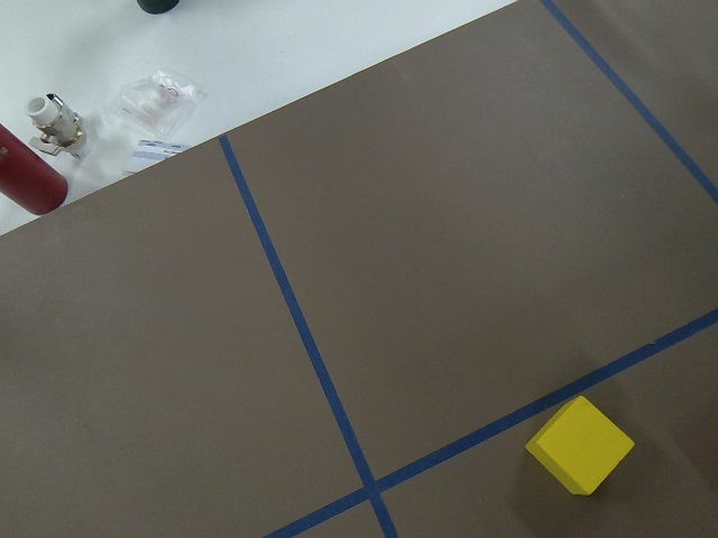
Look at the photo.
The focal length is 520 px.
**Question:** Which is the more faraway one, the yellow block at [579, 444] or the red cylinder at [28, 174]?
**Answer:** My answer is the red cylinder.

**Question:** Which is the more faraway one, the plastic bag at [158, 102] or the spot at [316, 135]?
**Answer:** My answer is the plastic bag at [158, 102].

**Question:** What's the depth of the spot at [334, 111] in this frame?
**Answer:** It's 57.3 centimeters away.

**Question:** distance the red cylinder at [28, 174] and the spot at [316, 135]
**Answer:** My estimate is 36.5 centimeters.

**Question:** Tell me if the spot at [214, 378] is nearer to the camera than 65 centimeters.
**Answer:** yep

